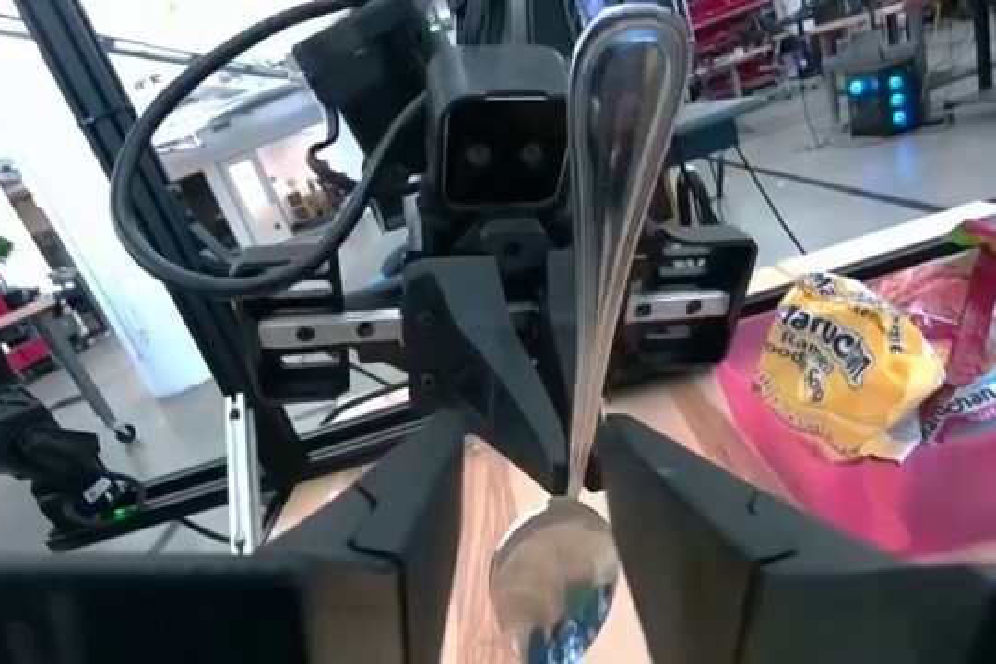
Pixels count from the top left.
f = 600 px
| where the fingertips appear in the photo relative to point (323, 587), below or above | above |
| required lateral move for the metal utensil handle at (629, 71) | right |
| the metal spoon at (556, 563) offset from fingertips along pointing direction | 2.7 centimetres |
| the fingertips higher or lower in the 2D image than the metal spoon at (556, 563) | higher |
